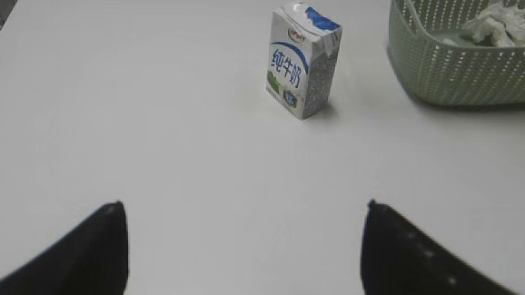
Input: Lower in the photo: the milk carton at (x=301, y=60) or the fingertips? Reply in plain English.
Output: In the photo, the fingertips appear lower than the milk carton at (x=301, y=60).
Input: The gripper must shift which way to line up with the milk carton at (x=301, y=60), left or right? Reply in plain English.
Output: From the hand's current position, the milk carton is to the right.
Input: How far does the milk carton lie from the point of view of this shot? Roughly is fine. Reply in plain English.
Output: In camera coordinates, the milk carton has a depth of 44 centimeters.
